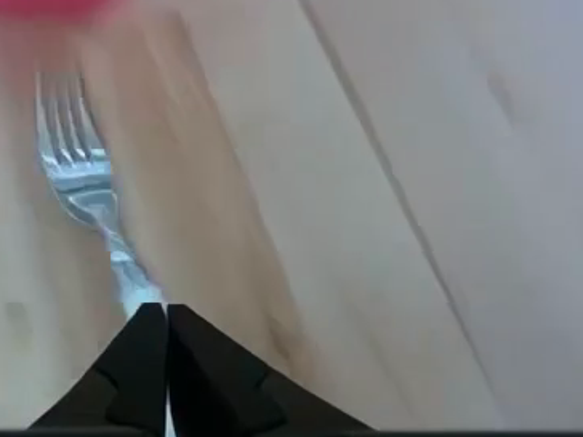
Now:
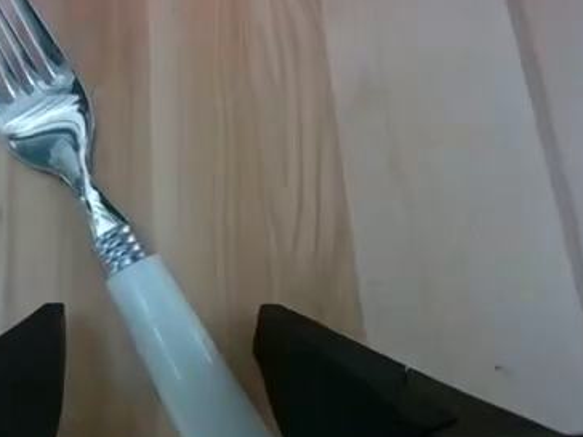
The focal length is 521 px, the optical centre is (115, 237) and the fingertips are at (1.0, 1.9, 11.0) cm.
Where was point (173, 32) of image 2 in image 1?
[124, 125]
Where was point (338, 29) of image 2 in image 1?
[220, 90]
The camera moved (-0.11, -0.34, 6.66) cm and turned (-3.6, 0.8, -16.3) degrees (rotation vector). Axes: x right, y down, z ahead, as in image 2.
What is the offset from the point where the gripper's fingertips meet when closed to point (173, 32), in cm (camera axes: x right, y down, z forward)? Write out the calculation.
Match in image 1: (124, 125)
Lens distortion: small
Without the rotation = (124, 125) rotated by (3.6, -0.8, 16.3) degrees = (153, 97)
Parallax in y = 97 - 32 = 65 px
Pixels from centre = 97 - 237 = -140 px
Depth = (focal length * move down - pixels from centre * move ahead) / parallax = (521 * (-0.34) - (-140) * 6.66) / 65 = (-177.14 - (-932.4)) / 65 = 755.26 / 65 = 11.6 cm
Right of the camera = (x - centre x) * depth / focal length = (173 - 115) * 11.6 / 521 = 1.3 cm
Down from the camera = (y - centre y) * depth / focal length = (32 - 237) * 11.6 / 521 = -4.6 cm
From the fingertips = (right, down, depth) - fingertips = (1.3, -4.6, 11.6) - (1.0, 1.9, 11.0) = (0.3, -6.5, 0.6) cm
Would the fingertips close on that exact spot? no
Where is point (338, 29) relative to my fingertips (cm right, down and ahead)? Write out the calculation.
Match in image 1: (220, 90)
Lens distortion: small
Without the rotation = (220, 90) rotated by (3.6, -0.8, 16.3) degrees = (257, 90)
Parallax in x = 257 - 338 = -81 px
Pixels from centre = 257 - 115 = 142 px
Depth = (focal length * move right - pixels from centre * move ahead) / parallax = (521 * (-0.11) - 142 * 6.66) / (-81) = (-57.31 - 945.72) / (-81) = -1003.03 / (-81) = 12.4 cm
Right of the camera = (x - centre x) * depth / focal length = (338 - 115) * 12.4 / 521 = 5.3 cm
Down from the camera = (y - centre y) * depth / focal length = (29 - 237) * 12.4 / 521 = -5.0 cm
From the fingertips = (right, down, depth) - fingertips = (5.3, -5.0, 12.4) - (1.0, 1.9, 11.0) = (4.3, -6.9, 1.4) cm
Would the fingertips close on that exact spot? no
